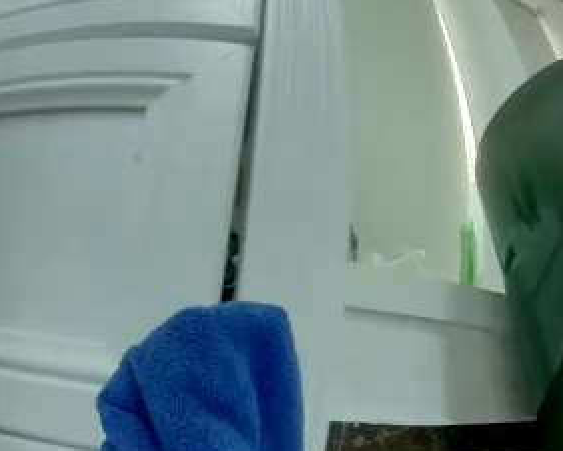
Operator: Could you estimate how far the spot at (130, 280) is from the camera?
A) 12.2 centimetres
B) 28.6 centimetres
C) 18.7 centimetres
D) 43.7 centimetres
Robot: A
Operator: What distance separates the blue cloth at (202, 426) from the camera?
A) 7.9 centimetres
B) 12.1 centimetres
Robot: A
Operator: Give me the range from the camera to the white corner post at (296, 144).
A) 26.9 centimetres
B) 46.4 centimetres
C) 80.1 centimetres
D) 15.6 centimetres
Robot: D
Operator: Now find how far the white corner post at (296, 144) is from the blue cloth at (202, 426).
A) 30.3 centimetres
B) 20.0 centimetres
C) 8.7 centimetres
D) 13.2 centimetres
Robot: D
